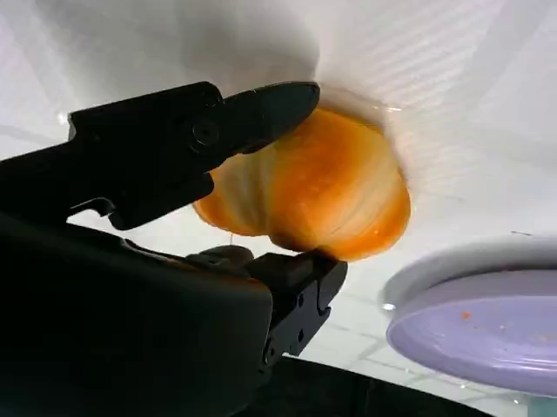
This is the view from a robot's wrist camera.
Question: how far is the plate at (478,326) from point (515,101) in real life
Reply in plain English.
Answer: It's about 20.6 centimeters.

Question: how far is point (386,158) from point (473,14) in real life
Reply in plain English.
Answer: It's about 5.3 centimeters.

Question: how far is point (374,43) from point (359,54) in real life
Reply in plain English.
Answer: It's about 0.6 centimeters.

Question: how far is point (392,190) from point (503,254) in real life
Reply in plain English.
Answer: It's about 9.4 centimeters.

